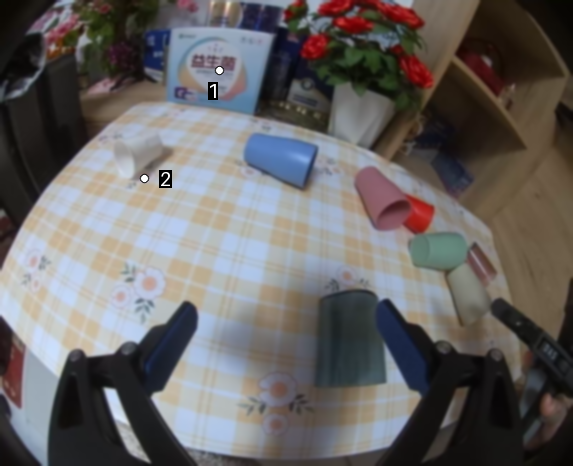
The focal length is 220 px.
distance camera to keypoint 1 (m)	0.423
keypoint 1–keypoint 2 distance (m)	0.366
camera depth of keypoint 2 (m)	0.281
